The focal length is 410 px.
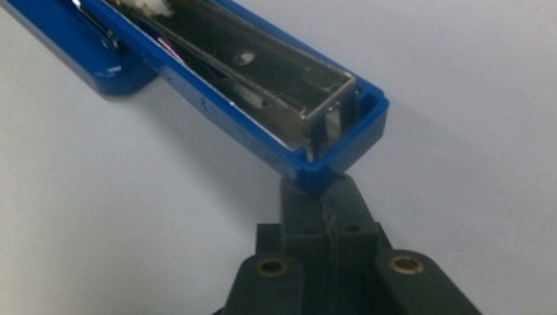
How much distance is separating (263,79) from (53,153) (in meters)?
0.089

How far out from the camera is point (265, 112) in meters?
0.081

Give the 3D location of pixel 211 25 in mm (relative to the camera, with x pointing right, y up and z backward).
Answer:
(-17, 33, -104)

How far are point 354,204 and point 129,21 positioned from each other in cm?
8.2

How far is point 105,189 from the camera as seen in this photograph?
12.6 centimetres

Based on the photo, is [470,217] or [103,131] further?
[103,131]

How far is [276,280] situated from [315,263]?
1.2 centimetres

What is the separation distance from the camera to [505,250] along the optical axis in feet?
0.358

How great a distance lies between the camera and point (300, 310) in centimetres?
5.9

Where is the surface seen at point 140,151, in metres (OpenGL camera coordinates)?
(-0.044, 0.002, -0.131)

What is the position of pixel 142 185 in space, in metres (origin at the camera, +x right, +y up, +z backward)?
(-0.042, -0.009, -0.125)

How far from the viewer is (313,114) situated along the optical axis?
0.250ft

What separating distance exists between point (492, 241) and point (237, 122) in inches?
3.13

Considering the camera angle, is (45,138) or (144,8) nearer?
(144,8)

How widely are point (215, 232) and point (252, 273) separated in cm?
5.1

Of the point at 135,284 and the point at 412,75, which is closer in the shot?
the point at 135,284

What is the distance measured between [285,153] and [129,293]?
2.58 inches

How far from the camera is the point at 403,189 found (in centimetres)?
11.9

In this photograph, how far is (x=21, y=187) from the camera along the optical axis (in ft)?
0.419

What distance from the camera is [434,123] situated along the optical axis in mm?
128

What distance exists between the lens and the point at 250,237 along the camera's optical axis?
116 millimetres
